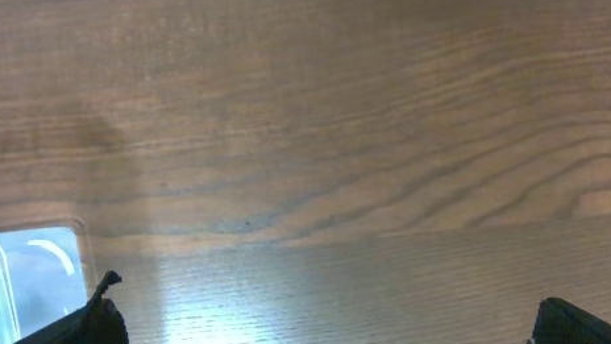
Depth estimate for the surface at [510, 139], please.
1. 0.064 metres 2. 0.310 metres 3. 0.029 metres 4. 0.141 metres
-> 2. 0.310 metres
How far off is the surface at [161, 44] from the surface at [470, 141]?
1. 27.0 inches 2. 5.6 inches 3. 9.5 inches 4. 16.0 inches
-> 3. 9.5 inches
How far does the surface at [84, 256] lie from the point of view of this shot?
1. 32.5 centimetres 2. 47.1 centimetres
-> 1. 32.5 centimetres
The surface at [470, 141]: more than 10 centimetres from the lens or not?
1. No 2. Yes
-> 2. Yes
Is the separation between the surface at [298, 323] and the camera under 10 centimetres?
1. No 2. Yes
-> 1. No
